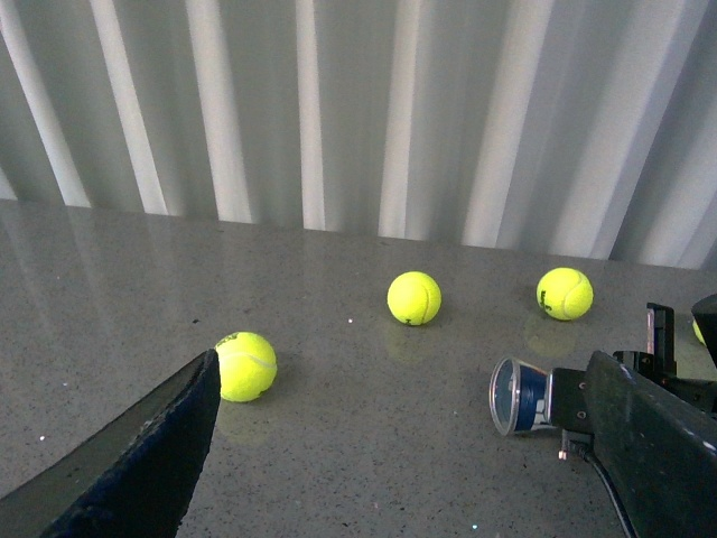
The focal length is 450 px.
[request] Lateral offset direction of the fuzzy yellow tennis ball at pixel [415, 291] relative to the TCP: left or right?
[reply] right
[request] Along the approach vector, what's the offset from the TCP to the fuzzy yellow tennis ball at pixel [415, 291]?
[reply] 0.378 m
